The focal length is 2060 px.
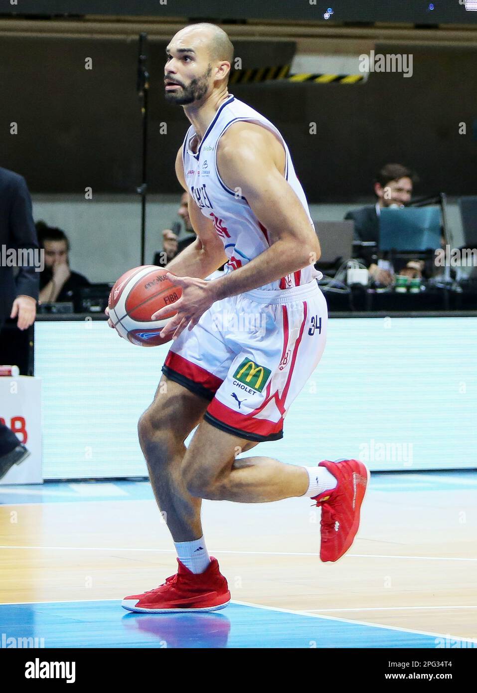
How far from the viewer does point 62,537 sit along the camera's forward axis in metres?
9.96

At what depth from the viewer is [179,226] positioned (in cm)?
1740

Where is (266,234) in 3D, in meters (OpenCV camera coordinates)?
(0.09, -0.36, 6.68)

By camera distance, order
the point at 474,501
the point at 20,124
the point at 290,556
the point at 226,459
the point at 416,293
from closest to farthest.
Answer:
the point at 226,459
the point at 290,556
the point at 474,501
the point at 416,293
the point at 20,124

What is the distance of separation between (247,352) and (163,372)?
43 centimetres

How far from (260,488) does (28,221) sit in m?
5.14

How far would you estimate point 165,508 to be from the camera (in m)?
6.94

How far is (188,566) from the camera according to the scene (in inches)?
277

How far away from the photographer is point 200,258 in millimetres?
7455

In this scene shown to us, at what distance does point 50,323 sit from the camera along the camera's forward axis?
13221 mm

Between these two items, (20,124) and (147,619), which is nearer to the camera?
(147,619)

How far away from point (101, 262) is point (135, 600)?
53.6 ft

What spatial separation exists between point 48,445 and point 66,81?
10.3 meters

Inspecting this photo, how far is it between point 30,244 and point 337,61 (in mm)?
12258

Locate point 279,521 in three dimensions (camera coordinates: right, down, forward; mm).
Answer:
(222, 939, 11029)

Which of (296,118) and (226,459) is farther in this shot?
(296,118)

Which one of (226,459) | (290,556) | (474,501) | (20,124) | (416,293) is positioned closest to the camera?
(226,459)

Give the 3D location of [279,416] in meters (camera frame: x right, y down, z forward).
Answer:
(0.13, 0.23, 6.78)

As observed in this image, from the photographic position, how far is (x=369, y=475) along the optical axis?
25.0ft

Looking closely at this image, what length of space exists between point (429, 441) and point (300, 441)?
1.00 meters

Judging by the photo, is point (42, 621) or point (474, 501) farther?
point (474, 501)

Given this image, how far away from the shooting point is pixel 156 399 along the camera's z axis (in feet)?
22.7

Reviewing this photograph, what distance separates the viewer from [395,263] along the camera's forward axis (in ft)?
50.3
